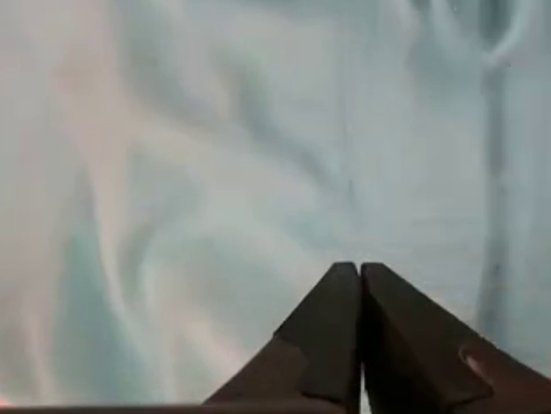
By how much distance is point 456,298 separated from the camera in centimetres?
19.9

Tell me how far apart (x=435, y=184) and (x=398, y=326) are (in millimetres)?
135

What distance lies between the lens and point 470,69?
0.638 feet

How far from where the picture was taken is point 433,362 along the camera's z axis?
0.067 m

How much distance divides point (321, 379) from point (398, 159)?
0.156 metres

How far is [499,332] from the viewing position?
193mm

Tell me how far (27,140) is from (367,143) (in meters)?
0.183

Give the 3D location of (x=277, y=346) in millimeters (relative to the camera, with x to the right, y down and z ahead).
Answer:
(0, 17, 72)

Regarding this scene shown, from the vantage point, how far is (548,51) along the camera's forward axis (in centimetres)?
18.2

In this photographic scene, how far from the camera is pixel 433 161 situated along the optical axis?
20.4cm

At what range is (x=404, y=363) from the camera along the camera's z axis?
0.074 metres

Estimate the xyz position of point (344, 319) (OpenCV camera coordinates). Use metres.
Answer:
(0.010, 0.016, 0.079)

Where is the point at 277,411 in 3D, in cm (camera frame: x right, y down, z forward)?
(0.0, 1.3, 3.6)

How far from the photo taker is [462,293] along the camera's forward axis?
0.198 meters

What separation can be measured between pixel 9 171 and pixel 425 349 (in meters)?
0.285

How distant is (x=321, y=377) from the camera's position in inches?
2.51

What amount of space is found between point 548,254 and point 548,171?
28 millimetres
